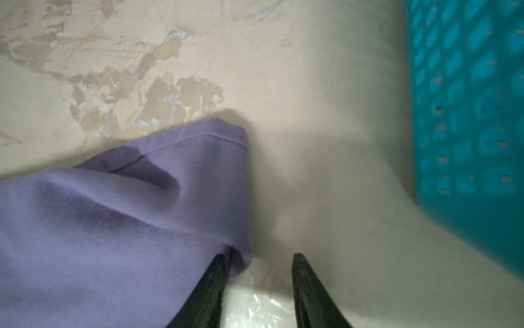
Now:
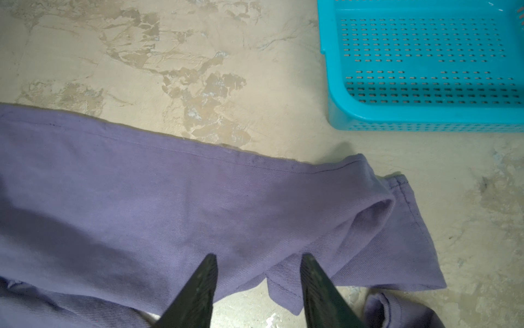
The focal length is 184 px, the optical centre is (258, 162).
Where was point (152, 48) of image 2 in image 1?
[59, 31]
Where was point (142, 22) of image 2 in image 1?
out of view
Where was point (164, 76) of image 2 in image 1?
[76, 86]
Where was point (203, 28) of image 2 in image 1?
out of view
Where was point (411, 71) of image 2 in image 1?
out of view
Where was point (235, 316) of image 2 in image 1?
out of view
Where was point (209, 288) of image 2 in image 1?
on the gripper
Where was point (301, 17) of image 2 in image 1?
out of view
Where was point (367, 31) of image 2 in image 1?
out of view
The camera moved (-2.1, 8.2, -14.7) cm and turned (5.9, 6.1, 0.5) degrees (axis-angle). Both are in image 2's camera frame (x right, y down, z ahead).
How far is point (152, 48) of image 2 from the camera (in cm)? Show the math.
Same point in image 1: (59, 31)
Lens distortion: small, but non-square pixels can throw off triangulation
Estimated depth ≈ 30.0 cm
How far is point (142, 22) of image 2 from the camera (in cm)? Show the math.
Same point in image 1: out of view, so can't triangulate
Estimated depth ≈ 31.3 cm
